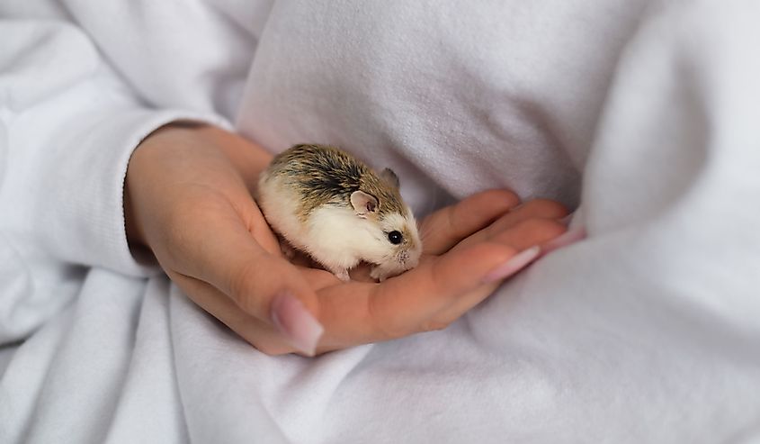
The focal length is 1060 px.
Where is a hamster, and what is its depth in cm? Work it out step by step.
Pixel: (340, 211)
Opposite edges: (266, 169), (419, 256)
Size in pixels = √((419 − 266)² + (256 − 169)²) = 176 px
Physical size ≈ 6.8 cm
Distance from the camera = focal length × physical size ÷ size in pixels = 1060 × 6.8 ÷ 176 = 41.0 cm
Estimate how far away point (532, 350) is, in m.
0.369
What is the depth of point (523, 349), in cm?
37.2
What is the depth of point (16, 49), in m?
0.465
